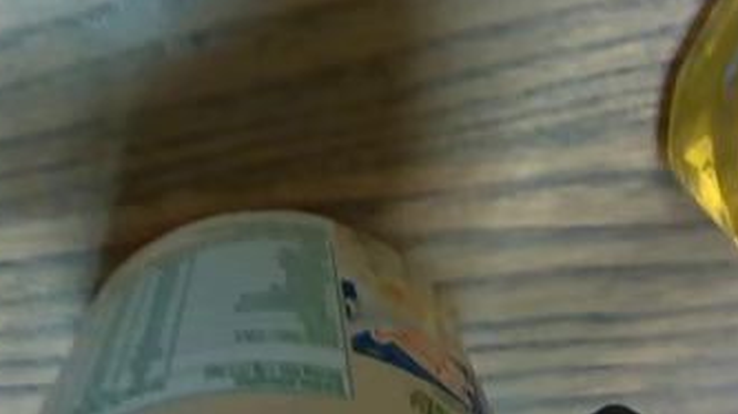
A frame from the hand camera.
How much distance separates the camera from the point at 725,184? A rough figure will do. Approximately 11 cm.
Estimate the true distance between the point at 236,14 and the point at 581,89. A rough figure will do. Approximately 6 cm.
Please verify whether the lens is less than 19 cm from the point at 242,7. Yes.
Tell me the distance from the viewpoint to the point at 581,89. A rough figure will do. Approximately 12 cm.
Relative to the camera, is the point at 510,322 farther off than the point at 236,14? Yes.
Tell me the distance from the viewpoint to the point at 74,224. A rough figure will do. Approximately 12 cm.
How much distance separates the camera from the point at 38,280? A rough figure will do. Approximately 12 cm.
